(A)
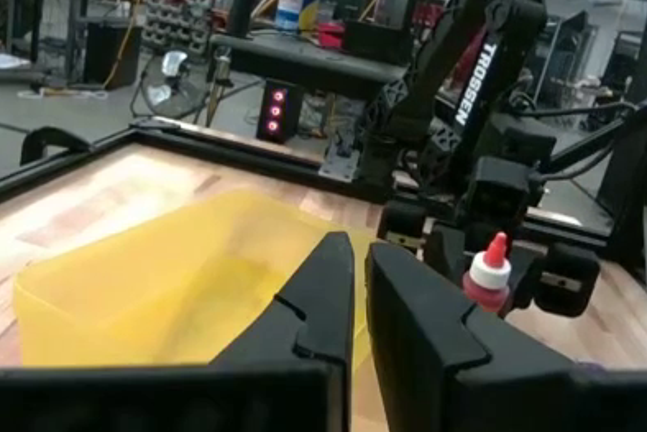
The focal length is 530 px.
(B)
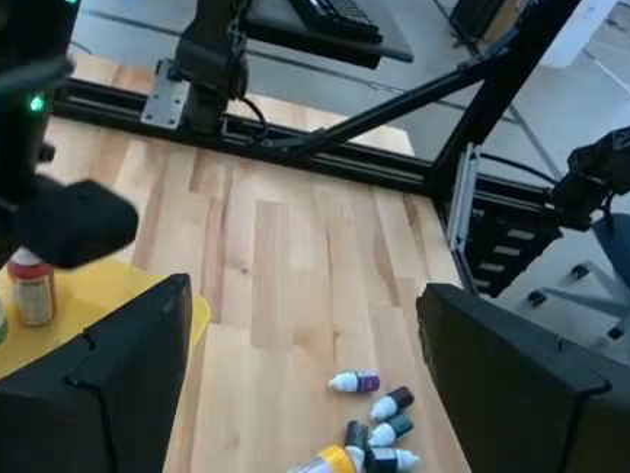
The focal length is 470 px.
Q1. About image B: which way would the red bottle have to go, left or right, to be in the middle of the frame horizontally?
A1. right

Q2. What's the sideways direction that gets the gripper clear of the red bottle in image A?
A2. left

